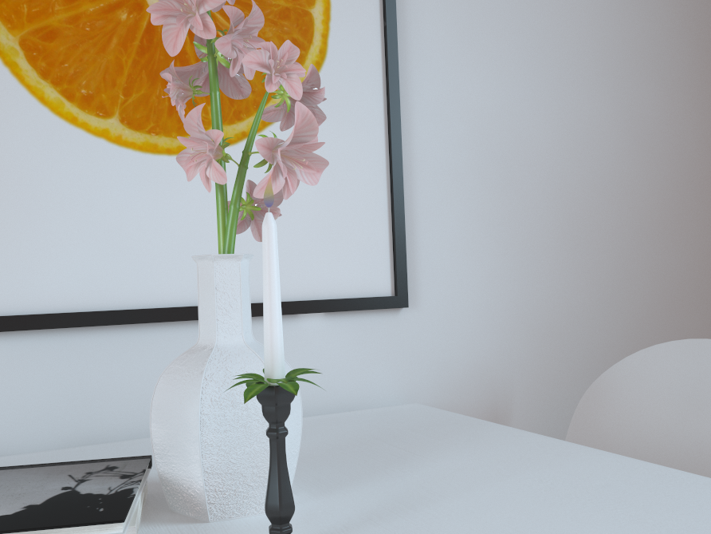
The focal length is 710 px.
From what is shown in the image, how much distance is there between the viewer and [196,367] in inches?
25.4

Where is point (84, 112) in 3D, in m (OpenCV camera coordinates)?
(-0.38, -0.22, 0.99)

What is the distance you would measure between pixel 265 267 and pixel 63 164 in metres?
0.57

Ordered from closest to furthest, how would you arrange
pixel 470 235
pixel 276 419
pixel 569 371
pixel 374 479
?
pixel 276 419
pixel 374 479
pixel 470 235
pixel 569 371

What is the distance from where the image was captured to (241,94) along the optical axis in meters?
0.76

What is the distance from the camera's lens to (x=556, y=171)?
1404 mm

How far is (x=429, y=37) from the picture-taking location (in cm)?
128

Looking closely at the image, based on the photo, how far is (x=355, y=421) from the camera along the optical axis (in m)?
1.06

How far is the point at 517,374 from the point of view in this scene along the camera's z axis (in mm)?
1341

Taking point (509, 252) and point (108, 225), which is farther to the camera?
point (509, 252)

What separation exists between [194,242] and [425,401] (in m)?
0.49

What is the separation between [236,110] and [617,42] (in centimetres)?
87

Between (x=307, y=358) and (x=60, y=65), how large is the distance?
57 centimetres

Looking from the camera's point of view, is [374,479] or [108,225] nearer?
[374,479]

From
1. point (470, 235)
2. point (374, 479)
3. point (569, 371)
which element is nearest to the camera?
point (374, 479)

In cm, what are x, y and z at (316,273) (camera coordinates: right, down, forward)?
(-6, 1, 115)

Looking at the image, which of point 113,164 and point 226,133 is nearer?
point 113,164

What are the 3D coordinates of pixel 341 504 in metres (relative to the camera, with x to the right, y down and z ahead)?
(-0.01, 0.22, 0.67)

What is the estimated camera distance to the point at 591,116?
57.2 inches

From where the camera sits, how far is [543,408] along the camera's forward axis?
4.48 feet

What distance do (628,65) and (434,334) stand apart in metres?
0.74

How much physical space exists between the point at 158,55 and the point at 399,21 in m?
0.44

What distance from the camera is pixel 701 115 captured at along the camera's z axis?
161 cm
